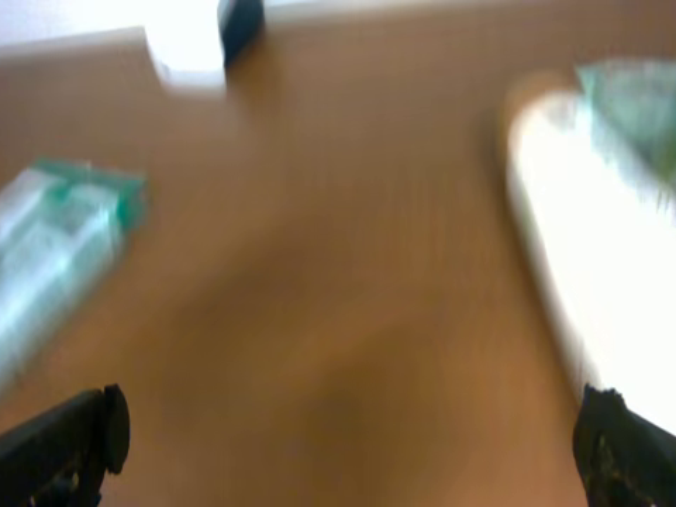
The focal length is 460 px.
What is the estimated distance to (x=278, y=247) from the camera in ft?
0.99

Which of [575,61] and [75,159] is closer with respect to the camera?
[575,61]

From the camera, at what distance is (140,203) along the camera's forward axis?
0.36m

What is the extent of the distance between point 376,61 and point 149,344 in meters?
0.33

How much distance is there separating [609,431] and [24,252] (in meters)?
0.37

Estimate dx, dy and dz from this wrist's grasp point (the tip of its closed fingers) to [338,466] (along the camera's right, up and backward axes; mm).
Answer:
(0, -61, -109)

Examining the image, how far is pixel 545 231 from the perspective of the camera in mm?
216

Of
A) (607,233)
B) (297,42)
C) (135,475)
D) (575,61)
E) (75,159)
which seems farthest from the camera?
(297,42)

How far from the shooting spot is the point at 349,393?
22.6 centimetres

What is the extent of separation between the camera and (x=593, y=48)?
385 millimetres

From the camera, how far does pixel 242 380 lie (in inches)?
9.52

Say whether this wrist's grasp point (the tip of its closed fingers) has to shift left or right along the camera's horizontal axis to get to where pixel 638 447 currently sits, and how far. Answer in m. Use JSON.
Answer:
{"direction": "right", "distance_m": 0.049}

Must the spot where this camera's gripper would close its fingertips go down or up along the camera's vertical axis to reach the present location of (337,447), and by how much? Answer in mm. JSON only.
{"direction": "down", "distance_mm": 55}

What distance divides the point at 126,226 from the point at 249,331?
0.509ft

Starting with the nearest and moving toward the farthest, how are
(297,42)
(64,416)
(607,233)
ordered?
(64,416)
(607,233)
(297,42)

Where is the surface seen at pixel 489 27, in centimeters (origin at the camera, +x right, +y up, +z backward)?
(14.8, 22.1, -44.2)

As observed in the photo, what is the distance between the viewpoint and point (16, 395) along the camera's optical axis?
10.41 inches

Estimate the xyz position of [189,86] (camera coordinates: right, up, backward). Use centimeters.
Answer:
(-15.7, 17.7, -48.1)

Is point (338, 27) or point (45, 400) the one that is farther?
point (338, 27)

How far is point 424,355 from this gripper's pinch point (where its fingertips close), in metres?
0.14

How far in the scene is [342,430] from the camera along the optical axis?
21.5 centimetres

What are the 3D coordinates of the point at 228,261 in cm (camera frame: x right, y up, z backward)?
(-7.2, -0.5, -30.2)

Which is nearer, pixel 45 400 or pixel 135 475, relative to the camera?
pixel 135 475

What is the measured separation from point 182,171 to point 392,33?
0.26 m

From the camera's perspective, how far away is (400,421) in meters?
0.21

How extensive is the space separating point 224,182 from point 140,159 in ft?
0.34

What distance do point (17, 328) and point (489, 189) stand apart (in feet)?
1.04
